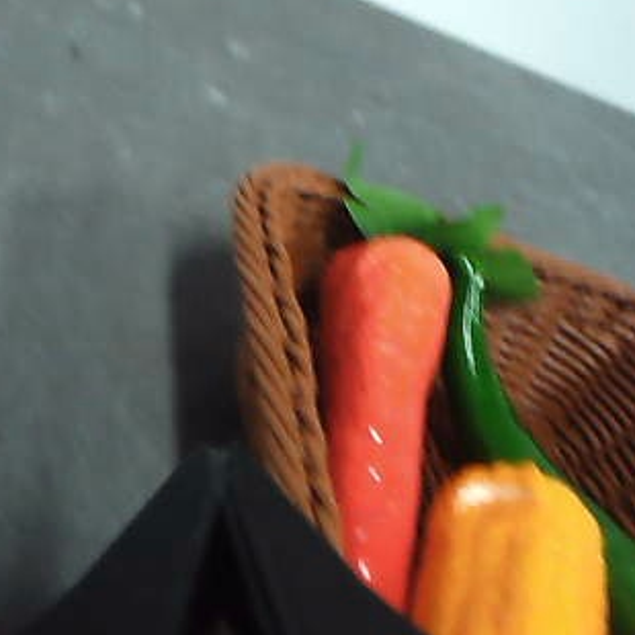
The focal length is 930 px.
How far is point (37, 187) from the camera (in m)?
0.365
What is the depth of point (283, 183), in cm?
31.0
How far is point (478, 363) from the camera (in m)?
0.317
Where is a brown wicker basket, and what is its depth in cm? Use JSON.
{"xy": [625, 398], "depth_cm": 35.7}
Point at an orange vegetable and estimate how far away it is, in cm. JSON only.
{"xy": [513, 566], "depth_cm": 22.8}
